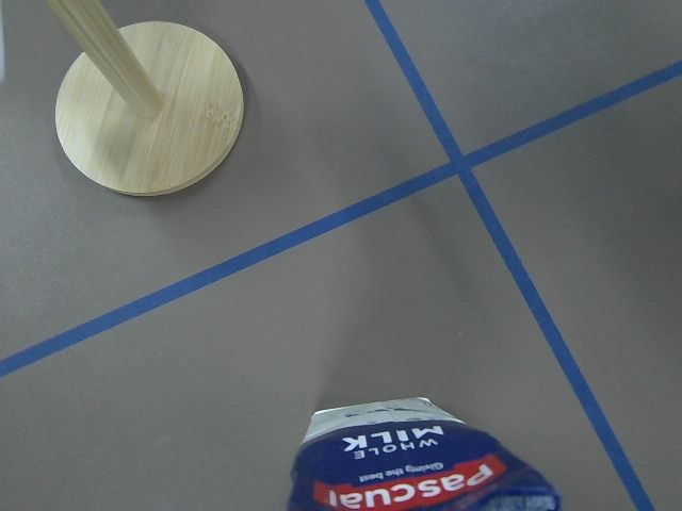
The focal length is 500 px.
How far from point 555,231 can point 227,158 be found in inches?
9.06

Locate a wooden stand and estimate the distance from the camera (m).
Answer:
(150, 108), 0.327 m

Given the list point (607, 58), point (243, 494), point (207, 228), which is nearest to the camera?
point (243, 494)

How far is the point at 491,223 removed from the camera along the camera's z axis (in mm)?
336

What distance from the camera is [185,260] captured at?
1.082 ft

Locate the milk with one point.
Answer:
(425, 464)

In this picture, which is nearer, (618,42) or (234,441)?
(234,441)

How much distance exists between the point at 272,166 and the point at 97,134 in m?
0.119

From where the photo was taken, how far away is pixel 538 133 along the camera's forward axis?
0.350 m

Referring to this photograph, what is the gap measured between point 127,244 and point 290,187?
11.5cm

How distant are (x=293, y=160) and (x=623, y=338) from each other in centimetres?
24.9

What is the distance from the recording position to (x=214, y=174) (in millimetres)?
342

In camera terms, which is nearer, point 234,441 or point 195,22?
point 234,441

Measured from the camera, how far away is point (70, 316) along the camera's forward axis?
1.056 feet

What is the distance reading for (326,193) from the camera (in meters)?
0.340

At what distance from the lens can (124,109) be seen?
0.338 m

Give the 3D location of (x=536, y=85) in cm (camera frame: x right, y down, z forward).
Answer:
(14.0, -12.5, 35.7)

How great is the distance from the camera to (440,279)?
1.077 ft

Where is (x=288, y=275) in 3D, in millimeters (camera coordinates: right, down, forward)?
(-35, 11, 328)
